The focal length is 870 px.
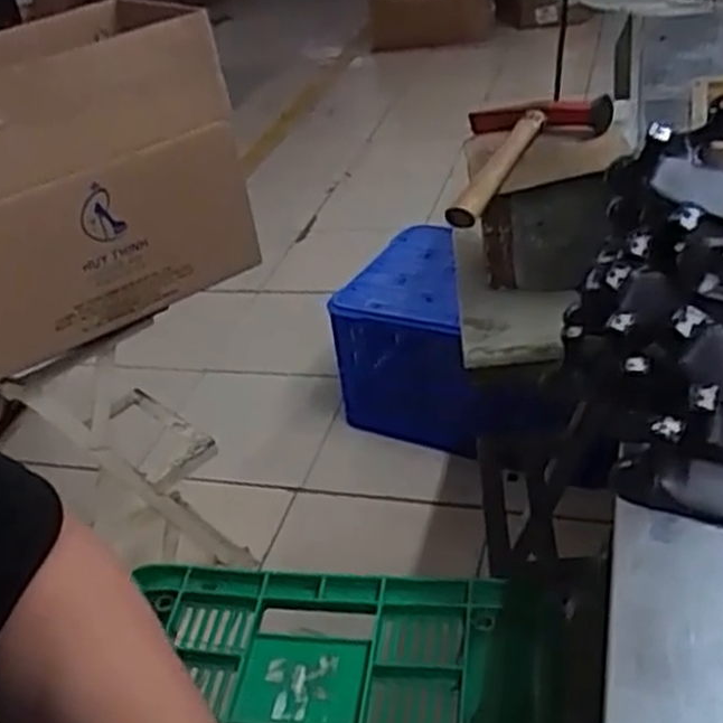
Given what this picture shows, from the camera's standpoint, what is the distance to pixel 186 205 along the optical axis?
4.105 ft

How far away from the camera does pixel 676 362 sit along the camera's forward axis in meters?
0.552

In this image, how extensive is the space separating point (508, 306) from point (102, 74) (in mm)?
604

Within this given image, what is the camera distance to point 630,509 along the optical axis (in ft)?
1.686

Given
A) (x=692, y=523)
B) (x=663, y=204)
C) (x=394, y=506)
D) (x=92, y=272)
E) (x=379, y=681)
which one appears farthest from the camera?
(x=394, y=506)

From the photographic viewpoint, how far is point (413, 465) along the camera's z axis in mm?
1824

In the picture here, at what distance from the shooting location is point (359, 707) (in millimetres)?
687

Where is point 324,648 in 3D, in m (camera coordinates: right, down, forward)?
(-0.033, 0.247, 0.742)

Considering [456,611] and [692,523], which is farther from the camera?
[456,611]

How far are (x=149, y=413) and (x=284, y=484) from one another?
0.377 m

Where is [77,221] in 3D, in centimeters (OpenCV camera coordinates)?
(-38.8, -19.2, 117.2)

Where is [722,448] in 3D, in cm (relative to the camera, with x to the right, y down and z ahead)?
(21.0, 5.1, 52.5)

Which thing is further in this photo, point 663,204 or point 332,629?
point 332,629

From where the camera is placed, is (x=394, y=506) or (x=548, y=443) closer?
(x=548, y=443)

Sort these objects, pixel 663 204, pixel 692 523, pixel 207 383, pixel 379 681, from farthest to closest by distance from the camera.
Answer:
pixel 207 383 > pixel 379 681 > pixel 663 204 > pixel 692 523

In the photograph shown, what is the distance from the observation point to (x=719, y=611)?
1.468 ft

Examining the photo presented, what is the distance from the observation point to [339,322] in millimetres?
1879

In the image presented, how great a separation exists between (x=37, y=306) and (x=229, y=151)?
35.2 centimetres

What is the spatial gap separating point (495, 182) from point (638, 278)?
278 mm

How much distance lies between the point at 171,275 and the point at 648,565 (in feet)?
3.100

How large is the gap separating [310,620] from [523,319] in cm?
38.2

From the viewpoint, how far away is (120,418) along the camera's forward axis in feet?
5.159

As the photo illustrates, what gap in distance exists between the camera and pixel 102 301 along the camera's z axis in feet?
4.030
